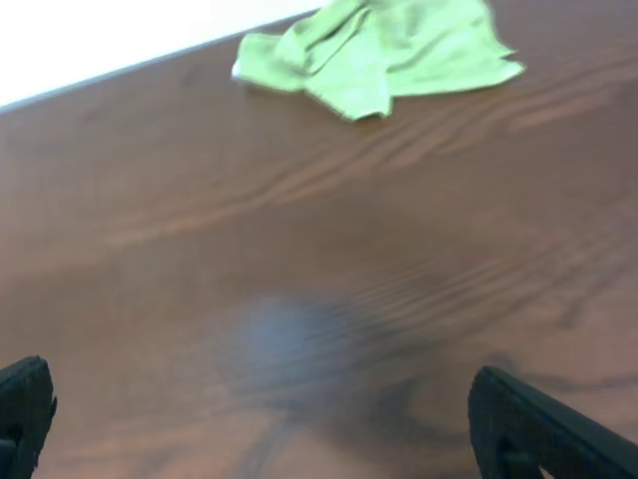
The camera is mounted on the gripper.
* **the cloth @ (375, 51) alignment move from the tool axis (millimetres; use signs: + is left and down):** -119, -62
* **fingertips to the cloth along approach axis (millimetres):** 416
